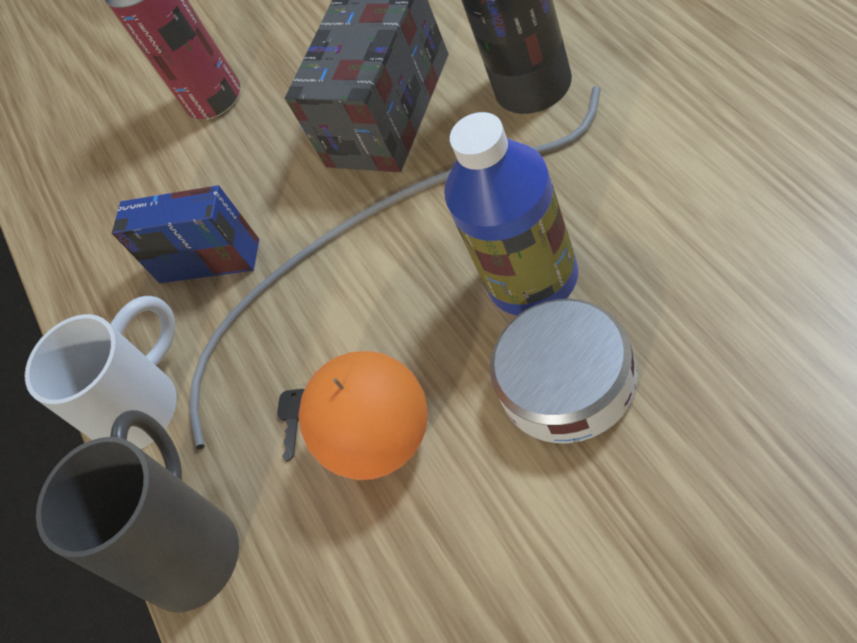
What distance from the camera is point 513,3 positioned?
0.654 m

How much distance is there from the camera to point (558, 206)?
600 millimetres

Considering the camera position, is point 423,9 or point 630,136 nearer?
point 630,136

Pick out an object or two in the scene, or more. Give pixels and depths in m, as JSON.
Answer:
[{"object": "mug", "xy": [162, 532], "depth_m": 0.549}, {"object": "key", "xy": [291, 417], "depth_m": 0.660}]

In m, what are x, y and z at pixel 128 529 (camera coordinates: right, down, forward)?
(-0.159, 0.110, 0.526)

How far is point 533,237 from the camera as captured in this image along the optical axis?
0.583m

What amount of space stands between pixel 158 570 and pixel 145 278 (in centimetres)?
28.1

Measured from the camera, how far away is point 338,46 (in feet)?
2.365

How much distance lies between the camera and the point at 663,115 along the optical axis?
700mm

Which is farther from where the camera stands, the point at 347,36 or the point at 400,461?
the point at 347,36

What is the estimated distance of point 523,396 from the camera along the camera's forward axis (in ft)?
1.898

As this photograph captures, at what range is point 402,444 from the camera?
0.577 m

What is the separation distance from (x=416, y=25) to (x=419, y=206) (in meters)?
0.138

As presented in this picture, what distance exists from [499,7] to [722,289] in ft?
0.771

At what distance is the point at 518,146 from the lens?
56.9 centimetres

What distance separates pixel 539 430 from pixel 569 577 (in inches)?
3.34

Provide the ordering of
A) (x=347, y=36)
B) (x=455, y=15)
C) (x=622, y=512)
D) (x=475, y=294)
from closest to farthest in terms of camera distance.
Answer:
(x=622, y=512) → (x=475, y=294) → (x=347, y=36) → (x=455, y=15)

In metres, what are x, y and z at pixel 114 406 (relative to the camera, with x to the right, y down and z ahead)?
(-0.205, 0.056, 0.646)
